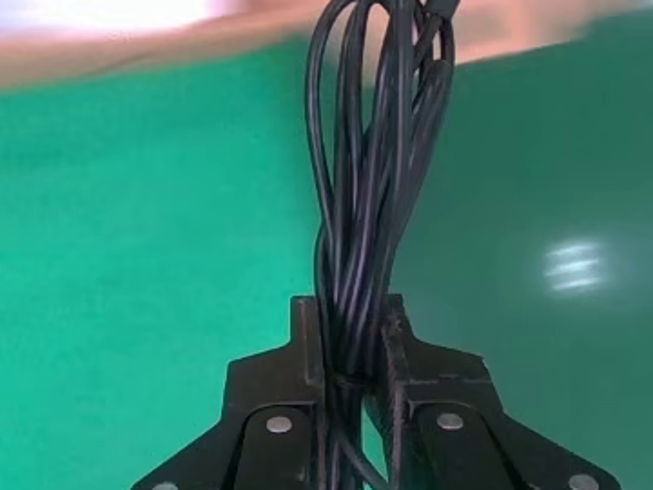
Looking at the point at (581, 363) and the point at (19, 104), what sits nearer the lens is the point at (19, 104).
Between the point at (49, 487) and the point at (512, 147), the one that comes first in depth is the point at (49, 487).
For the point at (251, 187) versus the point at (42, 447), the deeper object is the point at (251, 187).
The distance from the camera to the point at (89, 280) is 0.362 m.
